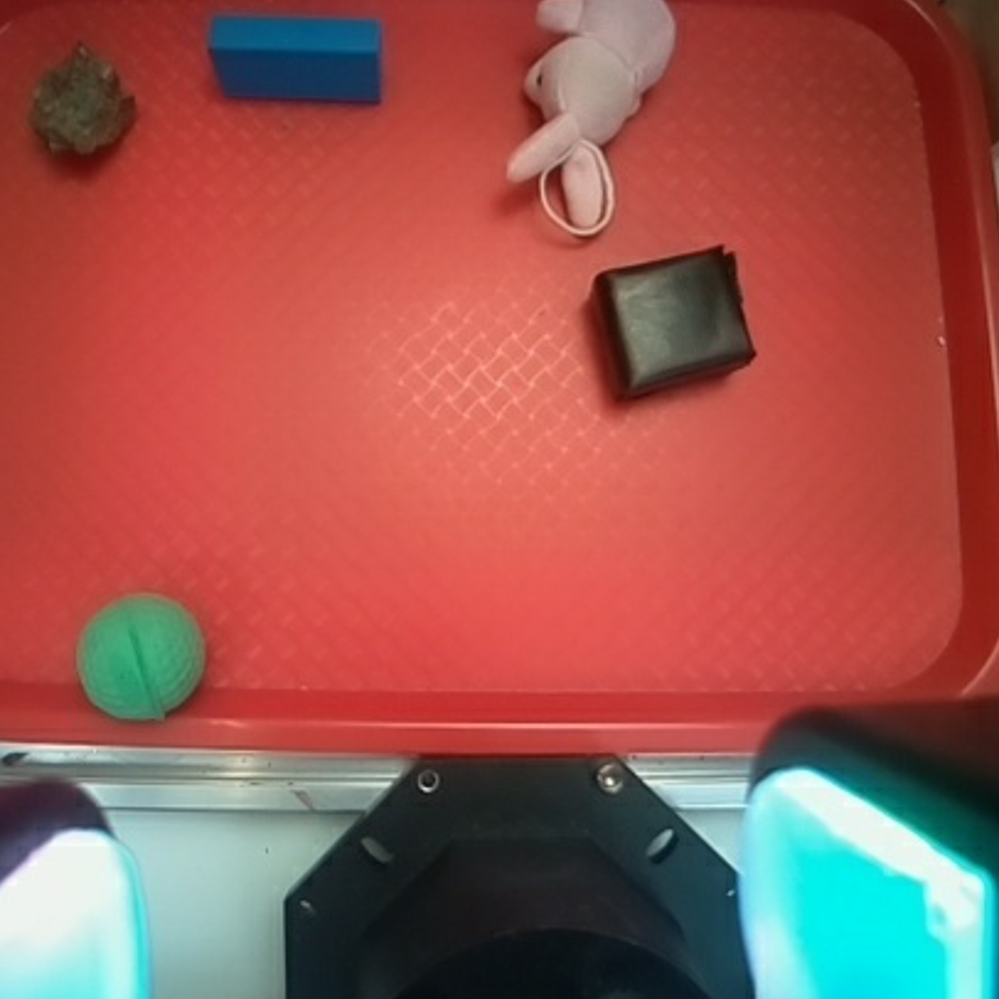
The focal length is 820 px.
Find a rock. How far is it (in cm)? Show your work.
Position in the image: (84, 102)
Opposite edges: (37, 135), (121, 79)
Apparent size = sqrt((121 - 37)**2 + (135 - 79)**2) = 101 px
Physical size ~ 4.0 cm
Distance = focal length * physical size / apparent size = 820 * 4.0 / 101 = 32.5 cm
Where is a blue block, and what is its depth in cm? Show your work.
Position in the image: (296, 57)
Opposite edges: (211, 57), (379, 62)
Apparent size = sqrt((379 - 211)**2 + (62 - 57)**2) = 168 px
Physical size ~ 6.5 cm
Distance = focal length * physical size / apparent size = 820 * 6.5 / 168 = 31.7 cm
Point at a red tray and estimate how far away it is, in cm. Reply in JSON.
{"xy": [439, 542], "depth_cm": 31.3}
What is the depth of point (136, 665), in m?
0.27
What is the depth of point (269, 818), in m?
0.30
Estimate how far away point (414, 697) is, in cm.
30.2
